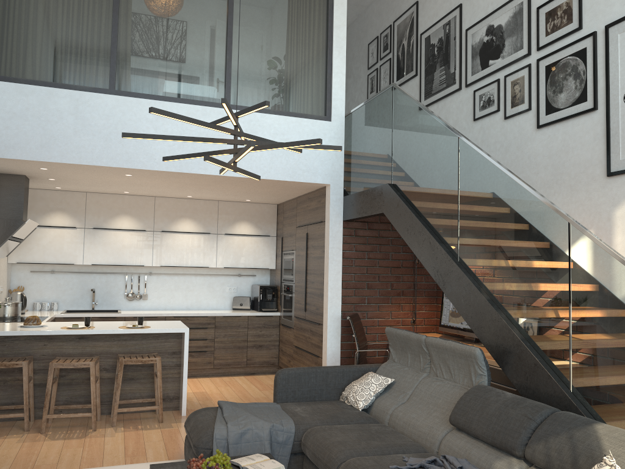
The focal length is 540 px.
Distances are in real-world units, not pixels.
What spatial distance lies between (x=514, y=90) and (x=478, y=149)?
1.76 meters

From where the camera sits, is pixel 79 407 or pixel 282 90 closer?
pixel 79 407

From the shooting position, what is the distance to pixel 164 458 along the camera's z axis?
412 centimetres

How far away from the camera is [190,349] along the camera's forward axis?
713cm

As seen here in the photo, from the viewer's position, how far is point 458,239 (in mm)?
4024

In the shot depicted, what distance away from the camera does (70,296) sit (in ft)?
23.6

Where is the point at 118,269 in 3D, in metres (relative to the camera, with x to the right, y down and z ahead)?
(-2.66, 0.47, 7.43)

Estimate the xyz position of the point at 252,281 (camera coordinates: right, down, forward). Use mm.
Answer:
(-885, 704, 8054)

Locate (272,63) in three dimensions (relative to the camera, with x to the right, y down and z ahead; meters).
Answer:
(-0.43, -1.85, 5.86)

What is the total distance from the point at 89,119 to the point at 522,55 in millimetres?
4147

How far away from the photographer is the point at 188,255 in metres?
7.44

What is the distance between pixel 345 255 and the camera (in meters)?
5.98

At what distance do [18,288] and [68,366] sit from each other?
2.81 m

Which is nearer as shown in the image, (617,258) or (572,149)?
(617,258)

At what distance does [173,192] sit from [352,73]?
12.6 ft

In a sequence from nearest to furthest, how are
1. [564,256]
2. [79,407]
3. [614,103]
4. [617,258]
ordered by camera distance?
[617,258]
[564,256]
[614,103]
[79,407]

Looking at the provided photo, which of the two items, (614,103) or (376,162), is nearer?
(614,103)

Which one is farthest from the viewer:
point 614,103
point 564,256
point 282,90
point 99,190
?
point 99,190

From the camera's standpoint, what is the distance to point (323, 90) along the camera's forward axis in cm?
604

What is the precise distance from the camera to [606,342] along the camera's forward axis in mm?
2771

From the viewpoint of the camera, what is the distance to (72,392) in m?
5.18

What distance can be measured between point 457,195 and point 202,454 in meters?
2.51

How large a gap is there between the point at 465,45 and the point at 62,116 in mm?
4263
